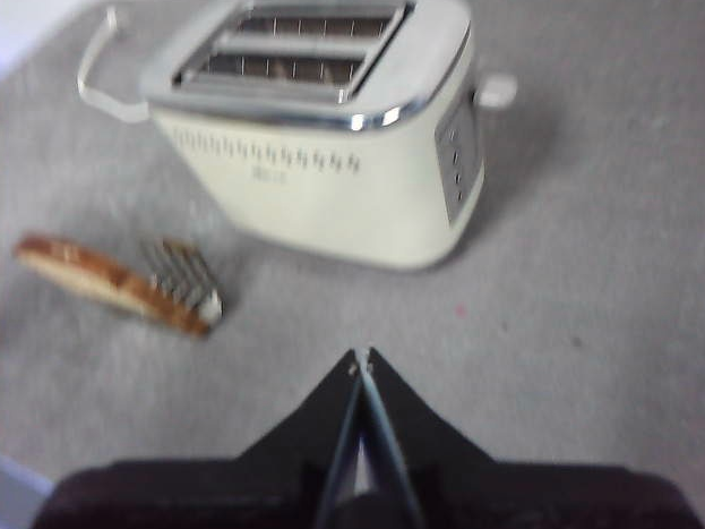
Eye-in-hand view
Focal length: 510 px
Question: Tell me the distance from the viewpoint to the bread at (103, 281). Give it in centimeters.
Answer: 36.8

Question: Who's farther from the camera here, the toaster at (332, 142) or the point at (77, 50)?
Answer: point at (77, 50)

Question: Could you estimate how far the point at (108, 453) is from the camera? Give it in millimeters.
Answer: 433

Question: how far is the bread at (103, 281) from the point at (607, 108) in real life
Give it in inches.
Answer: 18.9

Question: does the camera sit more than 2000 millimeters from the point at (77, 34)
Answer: no

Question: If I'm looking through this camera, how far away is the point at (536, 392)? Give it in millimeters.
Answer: 368

